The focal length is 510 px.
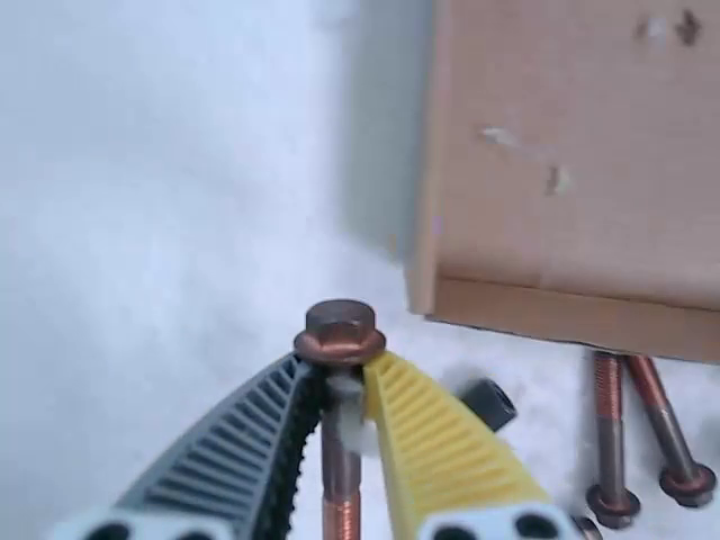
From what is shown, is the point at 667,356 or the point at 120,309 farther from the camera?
the point at 120,309

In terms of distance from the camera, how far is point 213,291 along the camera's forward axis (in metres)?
0.198

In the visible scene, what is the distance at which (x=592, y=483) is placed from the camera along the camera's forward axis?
0.215 m

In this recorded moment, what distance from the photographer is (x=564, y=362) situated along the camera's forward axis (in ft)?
0.661

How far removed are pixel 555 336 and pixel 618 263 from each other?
0.148 ft

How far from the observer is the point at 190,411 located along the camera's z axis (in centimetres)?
21.2

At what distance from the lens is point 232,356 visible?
20.5 cm

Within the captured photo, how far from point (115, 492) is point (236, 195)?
0.143 metres

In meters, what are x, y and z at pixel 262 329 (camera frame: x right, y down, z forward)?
(-0.039, 0.024, 0.202)

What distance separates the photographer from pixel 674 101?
172 mm

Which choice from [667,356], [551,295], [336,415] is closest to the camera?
[336,415]

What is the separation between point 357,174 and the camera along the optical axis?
0.186m

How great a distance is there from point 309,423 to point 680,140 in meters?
0.158

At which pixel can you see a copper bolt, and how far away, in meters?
(339,333), 0.114 meters

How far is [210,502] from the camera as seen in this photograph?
83mm

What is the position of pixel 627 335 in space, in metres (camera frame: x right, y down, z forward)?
(0.089, 0.022, 0.170)

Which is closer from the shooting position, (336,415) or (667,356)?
(336,415)

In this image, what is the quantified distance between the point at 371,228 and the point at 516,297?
5.9 cm
